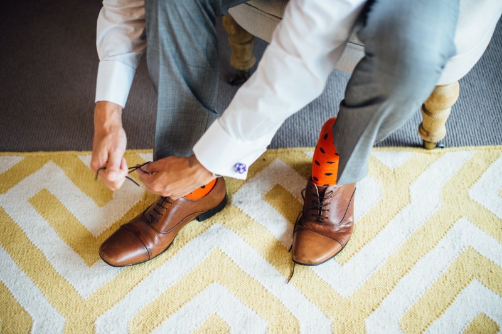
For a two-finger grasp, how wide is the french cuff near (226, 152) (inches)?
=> The width across the french cuff near (226, 152) works out to 2.5 in.
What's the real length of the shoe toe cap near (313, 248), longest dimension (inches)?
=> The estimated length of the shoe toe cap near (313, 248) is 3.6 in.
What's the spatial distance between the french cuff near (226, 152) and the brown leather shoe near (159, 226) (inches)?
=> Measured point to point, the french cuff near (226, 152) and the brown leather shoe near (159, 226) are 9.8 in apart.
